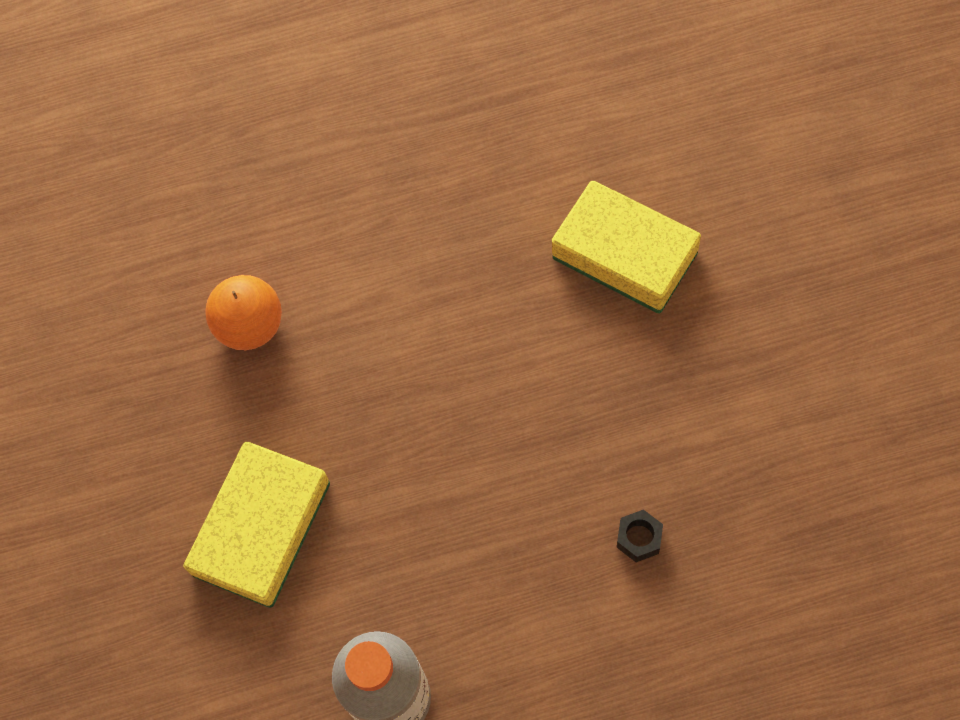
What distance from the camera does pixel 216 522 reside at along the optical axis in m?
1.050

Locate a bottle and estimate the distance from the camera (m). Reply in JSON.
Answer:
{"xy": [380, 679], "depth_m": 0.898}

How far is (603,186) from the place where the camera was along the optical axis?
1139 mm

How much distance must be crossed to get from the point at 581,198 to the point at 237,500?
0.367m

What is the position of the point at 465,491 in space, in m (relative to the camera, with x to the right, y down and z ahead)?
(-0.011, 0.102, 1.077)

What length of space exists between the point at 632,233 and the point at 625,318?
0.069m

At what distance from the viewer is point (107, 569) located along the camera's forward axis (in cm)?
106.9

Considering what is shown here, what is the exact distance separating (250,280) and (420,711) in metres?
0.362

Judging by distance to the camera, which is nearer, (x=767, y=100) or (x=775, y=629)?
(x=775, y=629)

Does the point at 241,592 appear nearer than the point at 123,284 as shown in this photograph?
Yes

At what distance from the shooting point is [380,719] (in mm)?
926

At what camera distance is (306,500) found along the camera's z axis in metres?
1.053

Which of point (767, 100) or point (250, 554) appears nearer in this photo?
point (250, 554)

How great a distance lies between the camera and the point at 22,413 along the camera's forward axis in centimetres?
112.5

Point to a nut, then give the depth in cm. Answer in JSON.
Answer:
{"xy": [639, 521], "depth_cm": 104.8}

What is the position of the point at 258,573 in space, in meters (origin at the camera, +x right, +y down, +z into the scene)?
(-0.164, 0.158, 1.032)

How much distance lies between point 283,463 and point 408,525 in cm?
10.7

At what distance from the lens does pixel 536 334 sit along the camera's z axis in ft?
3.693

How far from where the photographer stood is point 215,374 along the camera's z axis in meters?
1.128
